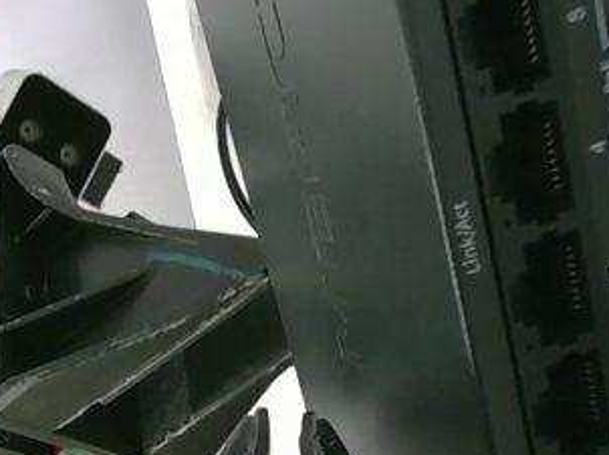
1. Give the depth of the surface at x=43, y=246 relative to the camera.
9.4 in
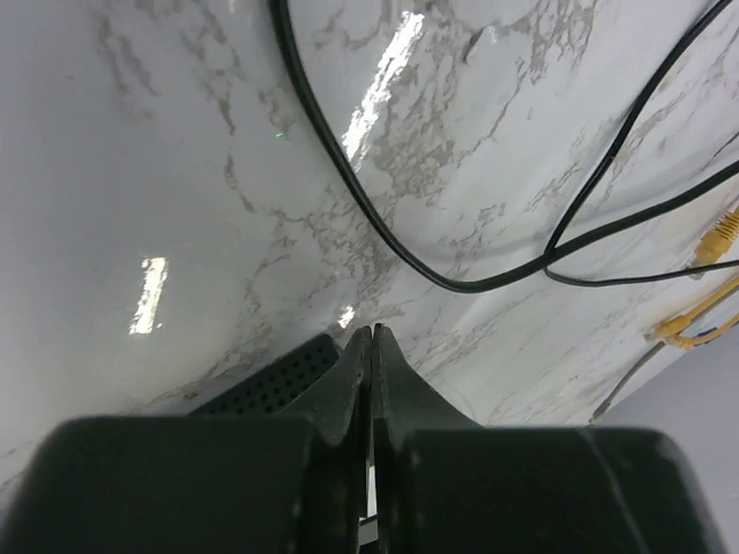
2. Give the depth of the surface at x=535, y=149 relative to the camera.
5.6 in
